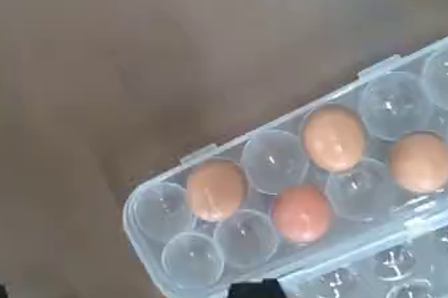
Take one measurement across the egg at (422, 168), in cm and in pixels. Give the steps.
Physical size ≈ 4.2 cm
Opposite edges: (422, 133), (422, 192)
Size in the image = 192 - 133 = 59 px
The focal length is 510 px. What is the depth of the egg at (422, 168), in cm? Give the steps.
Depth = focal length · physical size / size in the image = 510 · 4.2 / 59 = 36.3 cm
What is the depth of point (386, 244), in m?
0.389
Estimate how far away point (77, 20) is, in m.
0.416
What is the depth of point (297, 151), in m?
0.391
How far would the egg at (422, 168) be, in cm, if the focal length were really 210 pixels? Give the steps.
Depth = focal length · physical size / size in the image = 210 · 4.2 / 59 = 14.9 cm
